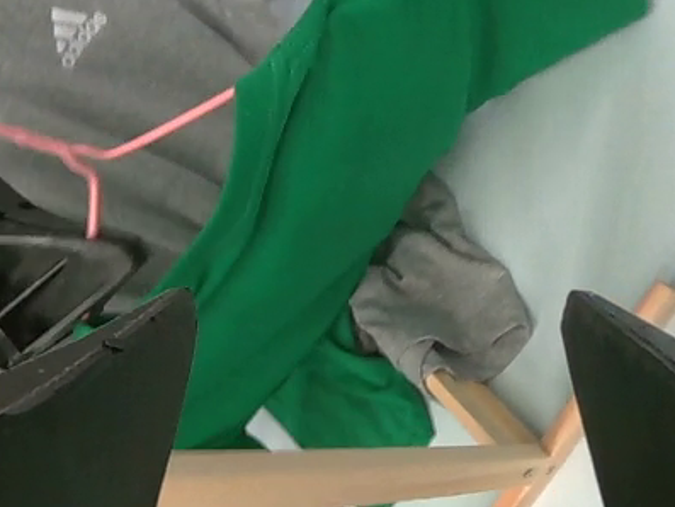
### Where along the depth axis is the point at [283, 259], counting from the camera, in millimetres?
371 mm.

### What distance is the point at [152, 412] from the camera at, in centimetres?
Close to 12.6 cm.

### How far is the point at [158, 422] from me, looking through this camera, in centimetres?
About 12.9 cm.

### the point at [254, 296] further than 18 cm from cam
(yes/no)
yes

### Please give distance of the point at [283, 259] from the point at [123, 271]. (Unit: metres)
Somewhere around 0.090 m.

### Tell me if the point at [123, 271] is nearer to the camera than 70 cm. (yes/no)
yes

